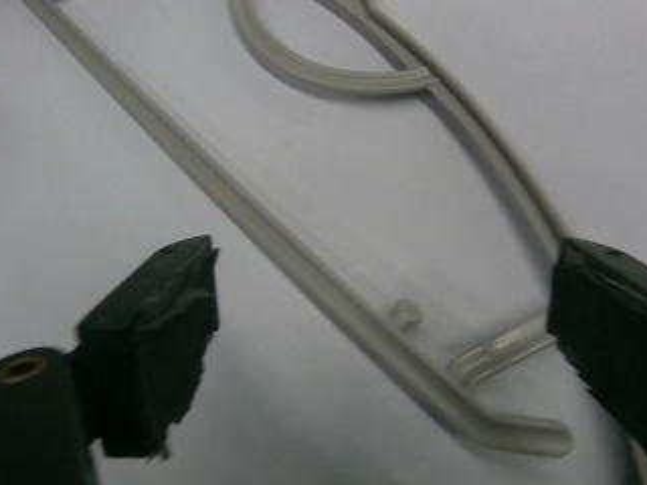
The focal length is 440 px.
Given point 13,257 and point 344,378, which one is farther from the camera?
point 13,257

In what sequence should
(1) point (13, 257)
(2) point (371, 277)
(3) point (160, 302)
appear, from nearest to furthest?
(3) point (160, 302), (2) point (371, 277), (1) point (13, 257)

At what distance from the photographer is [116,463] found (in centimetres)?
15.1

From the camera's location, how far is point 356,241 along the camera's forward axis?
0.17m

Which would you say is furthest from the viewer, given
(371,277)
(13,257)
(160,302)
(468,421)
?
(13,257)

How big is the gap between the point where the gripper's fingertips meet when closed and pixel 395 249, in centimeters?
5.2

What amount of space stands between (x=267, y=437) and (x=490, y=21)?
0.19 m

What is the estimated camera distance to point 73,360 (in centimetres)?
6.7

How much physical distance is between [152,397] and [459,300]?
0.370 ft

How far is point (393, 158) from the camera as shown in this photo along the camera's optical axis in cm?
17.2

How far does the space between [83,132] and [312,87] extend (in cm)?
10.2

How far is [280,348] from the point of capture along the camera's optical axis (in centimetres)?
15.8

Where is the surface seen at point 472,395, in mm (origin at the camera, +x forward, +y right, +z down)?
(138, 47, 49)

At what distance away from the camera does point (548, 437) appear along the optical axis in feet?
0.43

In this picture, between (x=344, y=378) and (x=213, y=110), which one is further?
(x=213, y=110)

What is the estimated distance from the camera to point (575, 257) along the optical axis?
3.35 inches

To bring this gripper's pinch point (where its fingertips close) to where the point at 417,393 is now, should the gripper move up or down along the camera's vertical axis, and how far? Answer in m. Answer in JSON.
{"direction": "down", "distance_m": 0.044}

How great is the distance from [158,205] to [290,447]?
0.349 ft

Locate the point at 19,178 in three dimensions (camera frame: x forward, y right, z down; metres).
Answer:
(0.194, -0.132, -0.028)

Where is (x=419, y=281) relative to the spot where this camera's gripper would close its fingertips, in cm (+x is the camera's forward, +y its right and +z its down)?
(4.5, 2.1, 0.8)

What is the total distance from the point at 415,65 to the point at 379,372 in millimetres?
120

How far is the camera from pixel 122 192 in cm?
18.5

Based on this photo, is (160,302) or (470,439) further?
(470,439)

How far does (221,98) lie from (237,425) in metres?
0.13

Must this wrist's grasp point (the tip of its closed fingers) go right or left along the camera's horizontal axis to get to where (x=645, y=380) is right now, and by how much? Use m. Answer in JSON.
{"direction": "right", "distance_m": 0.038}

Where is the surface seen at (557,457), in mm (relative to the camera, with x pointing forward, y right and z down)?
(134, 73, 67)

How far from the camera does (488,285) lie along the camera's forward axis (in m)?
0.15
